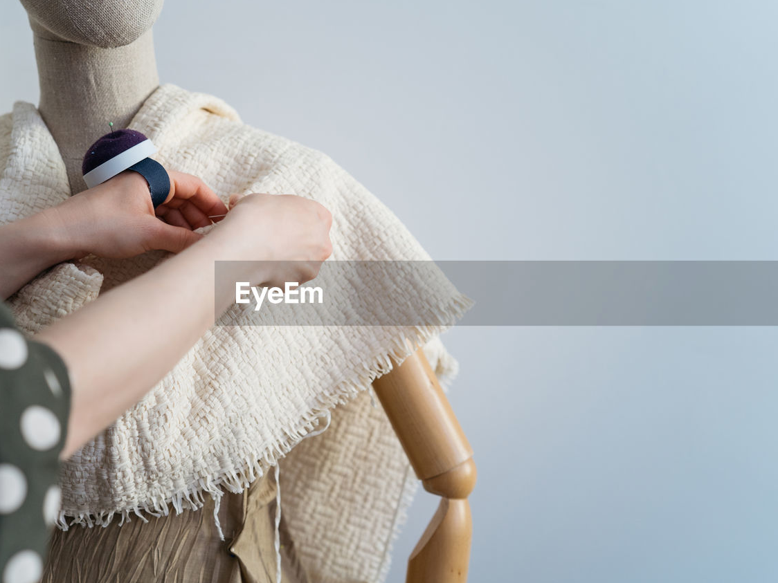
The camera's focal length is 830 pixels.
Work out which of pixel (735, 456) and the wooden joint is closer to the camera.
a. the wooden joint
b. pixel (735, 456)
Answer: a
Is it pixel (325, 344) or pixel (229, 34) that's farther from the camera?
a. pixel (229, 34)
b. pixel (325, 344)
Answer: a
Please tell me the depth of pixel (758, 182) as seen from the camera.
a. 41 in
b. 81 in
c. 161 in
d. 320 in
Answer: a
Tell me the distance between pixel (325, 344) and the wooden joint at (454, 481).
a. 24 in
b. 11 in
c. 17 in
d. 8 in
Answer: d
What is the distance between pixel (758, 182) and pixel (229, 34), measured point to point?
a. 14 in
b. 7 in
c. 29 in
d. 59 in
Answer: c
